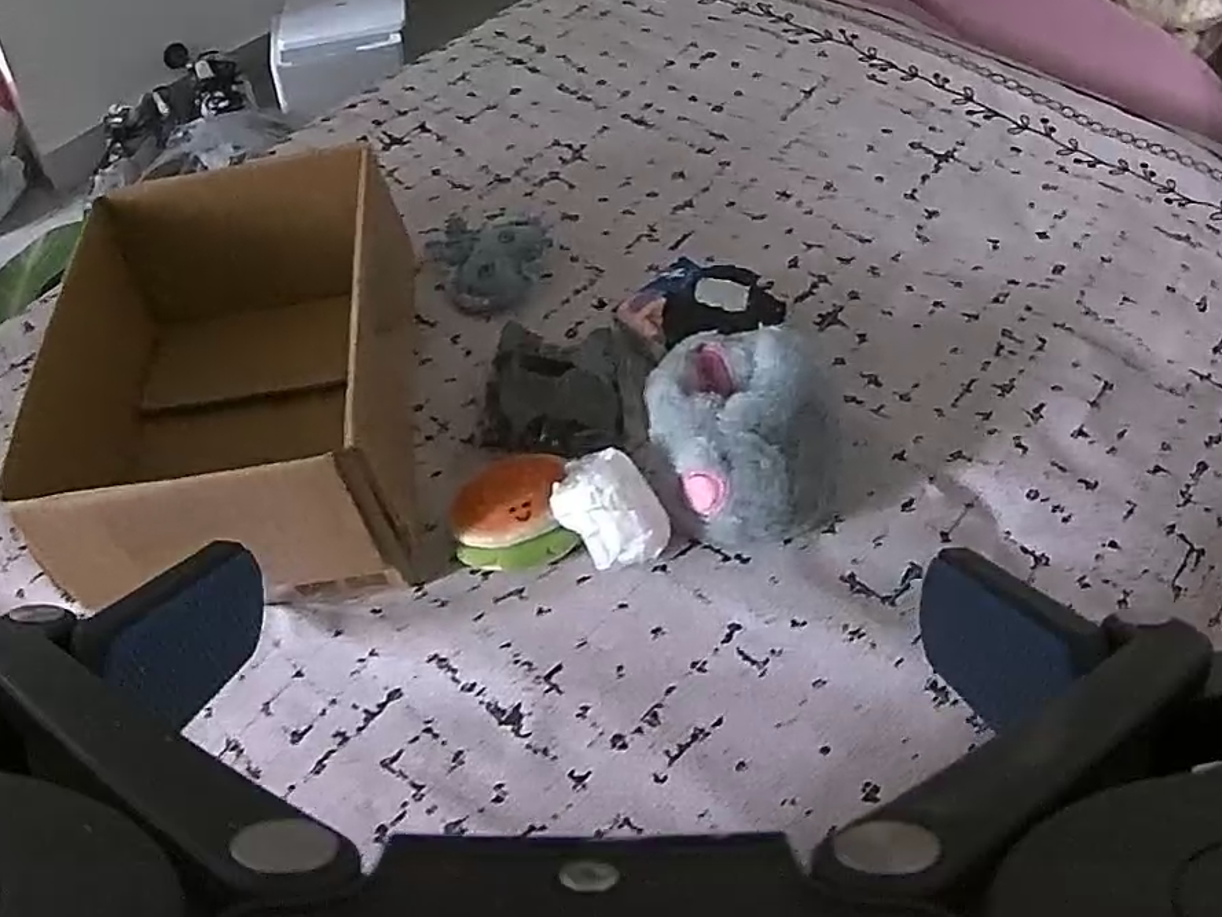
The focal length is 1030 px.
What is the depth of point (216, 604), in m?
0.112
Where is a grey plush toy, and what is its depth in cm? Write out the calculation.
Location: (738, 414)
Edges: (650, 450), (831, 427)
Span in the image = sqrt((831 - 650)^2 + (450 - 427)^2) = 182 px
Physical span: about 7.1 cm
Distance = focal length * physical span / span in the image = 1030 * 7.1 / 182 = 40.2 cm
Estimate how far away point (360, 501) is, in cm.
37.6
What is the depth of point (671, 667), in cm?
37.0
